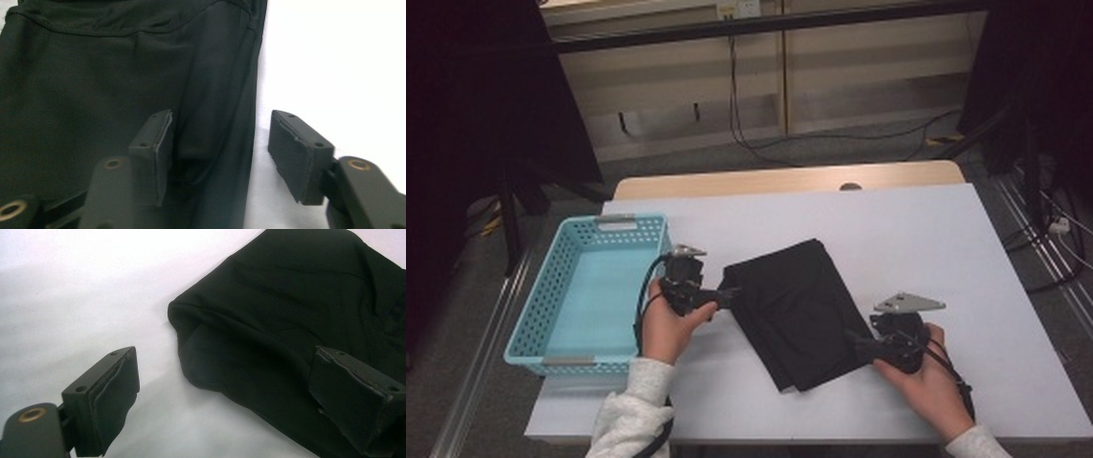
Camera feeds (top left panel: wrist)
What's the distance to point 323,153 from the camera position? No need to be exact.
Roughly 0.07 m.
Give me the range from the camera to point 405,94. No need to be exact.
I'd estimate 0.13 m.
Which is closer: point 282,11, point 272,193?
It looks like point 272,193 is nearer.
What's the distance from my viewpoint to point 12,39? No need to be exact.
It's about 0.17 m away.
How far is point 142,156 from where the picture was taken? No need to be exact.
About 0.07 m from the camera.
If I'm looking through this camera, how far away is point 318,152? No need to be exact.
It's about 0.07 m away.
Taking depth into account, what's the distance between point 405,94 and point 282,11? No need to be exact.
Best guess: 0.10 m.
